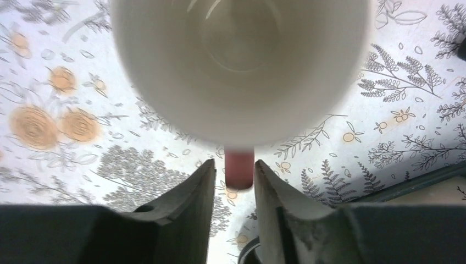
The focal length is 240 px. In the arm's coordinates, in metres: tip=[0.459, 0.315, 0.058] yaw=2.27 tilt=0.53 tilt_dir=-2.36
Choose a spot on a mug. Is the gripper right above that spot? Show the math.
Mug: pixel (242, 66)
Where the gripper would land: (237, 136)
Error right in the image ≈ 0.004 m
Error up in the image ≈ 0.056 m
Image right, in the arm's axes = (cos(yaw), sin(yaw)) = (cos(2.27), sin(2.27)) = (-0.644, 0.765)
Image up, in the arm's axes = (-sin(yaw), cos(yaw)) = (-0.765, -0.644)
Move = error right · image right + error up · image up = 0.004 · (-0.644, 0.765) + 0.056 · (-0.765, -0.644) = (-0.045, -0.033) m
Goal = tip + move = (0.459, 0.315) + (-0.045, -0.033) = (0.414, 0.282) m
Distance to move = √((-0.045)² + (-0.033)²) = 0.056 m
Lined up (within 0.02 m)? 0.056 ≥ 0.02, so no
